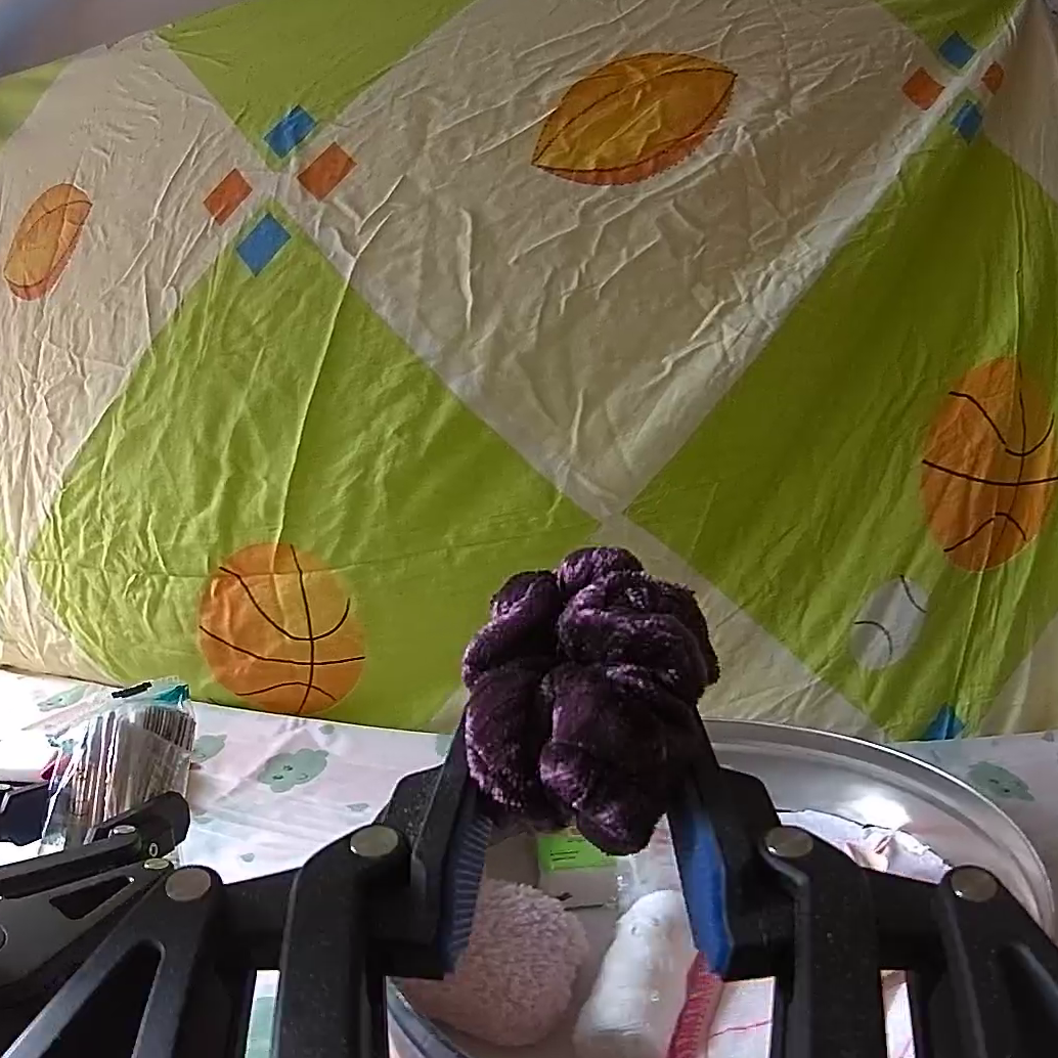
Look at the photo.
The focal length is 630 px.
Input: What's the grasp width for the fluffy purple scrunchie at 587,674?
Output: About 4.5cm.
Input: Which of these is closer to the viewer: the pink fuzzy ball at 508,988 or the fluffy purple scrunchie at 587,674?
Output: The fluffy purple scrunchie sits closer.
